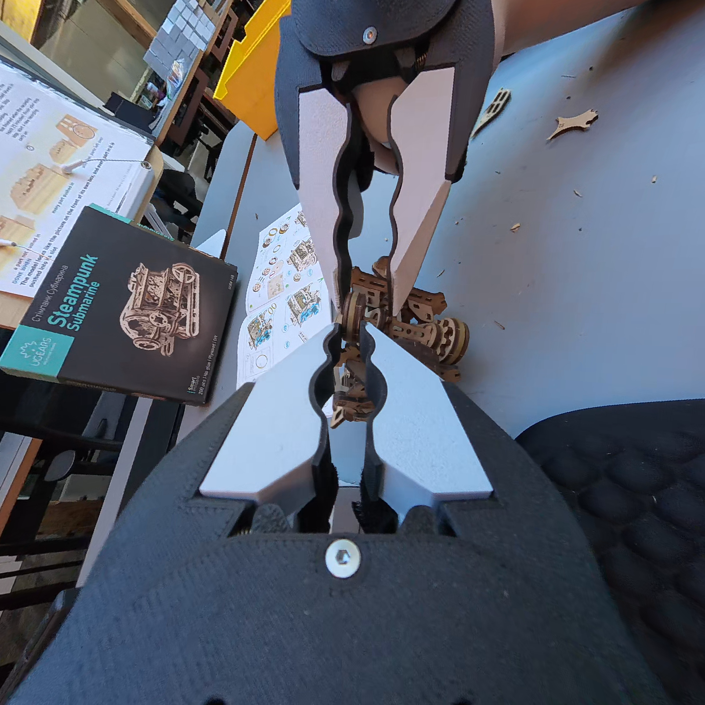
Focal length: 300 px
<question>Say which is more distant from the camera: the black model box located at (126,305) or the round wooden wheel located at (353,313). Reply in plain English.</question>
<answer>the black model box</answer>
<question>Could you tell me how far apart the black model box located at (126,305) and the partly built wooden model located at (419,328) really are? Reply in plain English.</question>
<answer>It comes to 13.1 inches.</answer>
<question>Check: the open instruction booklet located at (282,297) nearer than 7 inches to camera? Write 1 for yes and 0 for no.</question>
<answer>0</answer>
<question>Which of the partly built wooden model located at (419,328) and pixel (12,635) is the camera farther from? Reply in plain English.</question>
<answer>The farther one is pixel (12,635).</answer>
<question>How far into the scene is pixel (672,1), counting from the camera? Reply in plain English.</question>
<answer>It's roughly 7.6 inches from the lens.</answer>
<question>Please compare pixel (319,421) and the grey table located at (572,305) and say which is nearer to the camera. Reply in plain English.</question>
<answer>Pixel (319,421).</answer>
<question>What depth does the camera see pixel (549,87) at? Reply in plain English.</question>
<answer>Maybe 9.0 inches.</answer>
